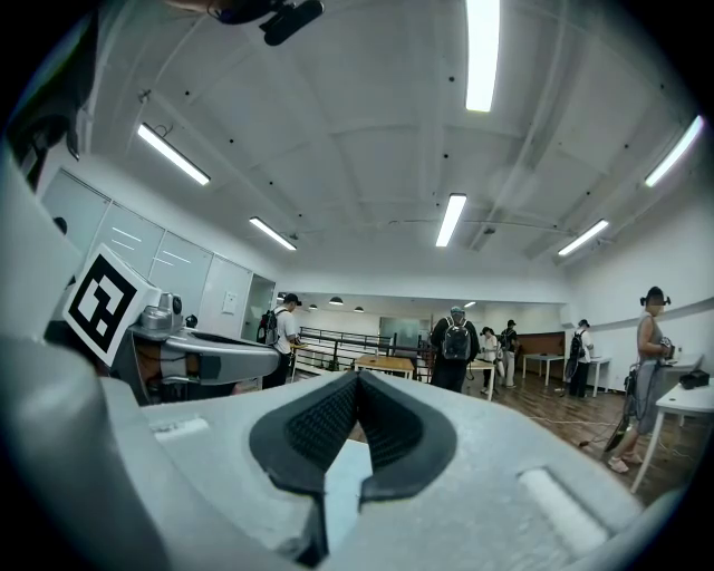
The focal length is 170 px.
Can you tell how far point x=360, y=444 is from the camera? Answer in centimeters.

The distance from the camera to point x=360, y=444 is 64.8 centimeters.

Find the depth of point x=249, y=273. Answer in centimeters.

The z-distance from the camera to point x=249, y=273 is 375.4 centimeters.

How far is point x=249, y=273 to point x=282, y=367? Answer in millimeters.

The distance separating point x=249, y=273 and point x=282, y=367 is roughly 2880 millimeters.

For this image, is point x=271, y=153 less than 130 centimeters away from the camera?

No

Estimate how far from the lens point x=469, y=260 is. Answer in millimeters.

Along the camera's viewing axis, point x=469, y=260 is 3690 millimeters out.

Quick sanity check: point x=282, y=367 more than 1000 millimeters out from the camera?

Yes

